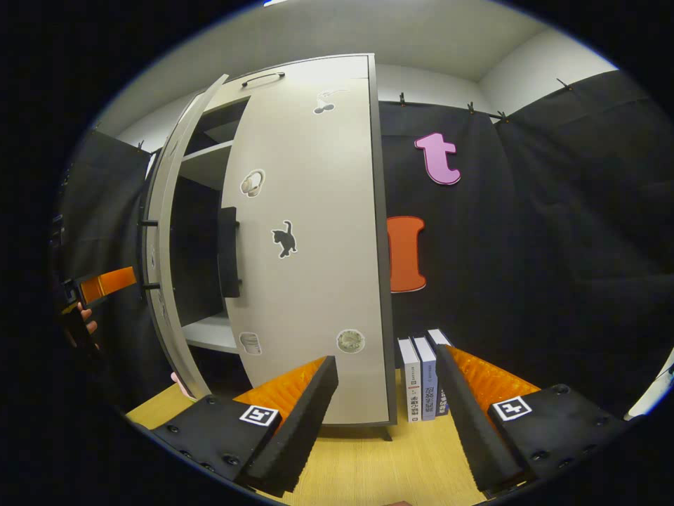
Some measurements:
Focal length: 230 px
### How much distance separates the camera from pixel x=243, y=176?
33.8cm

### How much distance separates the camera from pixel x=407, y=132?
80.8cm

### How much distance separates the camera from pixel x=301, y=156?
33.4cm

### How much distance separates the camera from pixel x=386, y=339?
32.3cm

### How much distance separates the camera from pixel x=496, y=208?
75.8cm

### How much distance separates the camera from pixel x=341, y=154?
33.2cm

